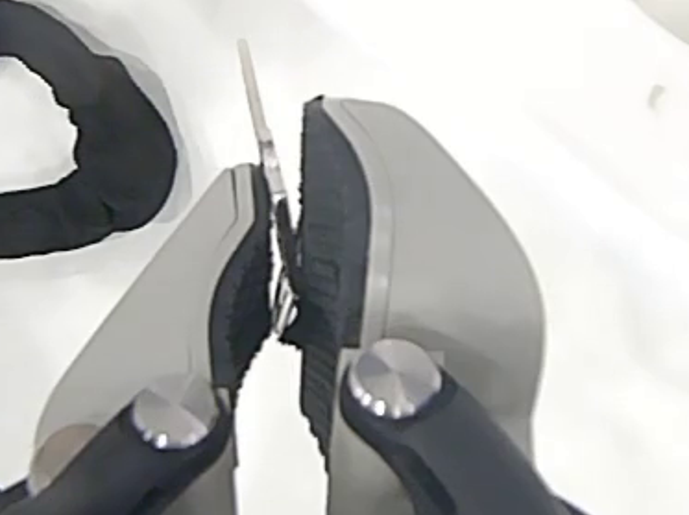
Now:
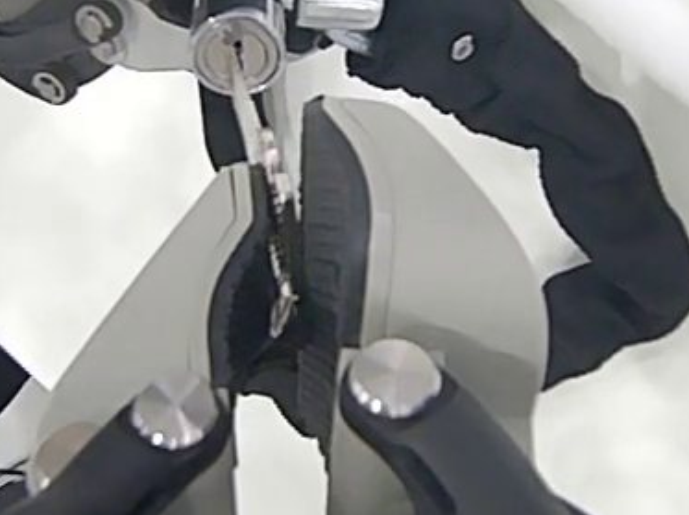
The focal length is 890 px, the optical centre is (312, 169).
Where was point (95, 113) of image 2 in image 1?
out of view
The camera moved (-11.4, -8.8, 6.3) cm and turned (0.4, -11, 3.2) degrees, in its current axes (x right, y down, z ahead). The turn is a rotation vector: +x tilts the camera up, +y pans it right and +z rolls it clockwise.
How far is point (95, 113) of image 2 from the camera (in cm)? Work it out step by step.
In image 1: out of view, so can't triangulate
Estimated depth ≈ 37.1 cm
